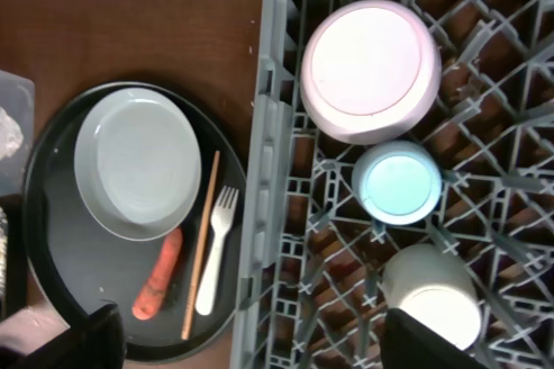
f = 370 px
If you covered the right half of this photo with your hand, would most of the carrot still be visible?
yes
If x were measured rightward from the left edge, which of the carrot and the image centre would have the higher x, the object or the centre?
the centre
